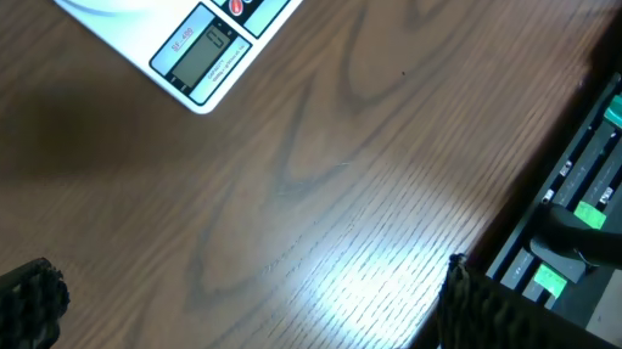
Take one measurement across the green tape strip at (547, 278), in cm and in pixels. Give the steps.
True span ≈ 2.6 cm
Endpoints: (537, 271), (563, 290)
Span in pixels = √((563 − 537)² + (290 − 271)²) = 32 px
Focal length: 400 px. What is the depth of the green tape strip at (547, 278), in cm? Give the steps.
Depth = focal length × true span / span in pixels = 400 × 2.6 / 32 = 32.5 cm
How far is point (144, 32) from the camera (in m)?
0.315
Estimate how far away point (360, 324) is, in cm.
32.3
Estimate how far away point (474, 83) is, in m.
0.348
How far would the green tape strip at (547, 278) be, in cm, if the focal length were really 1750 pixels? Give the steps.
Depth = focal length × true span / span in pixels = 1750 × 2.6 / 32 = 142.2 cm
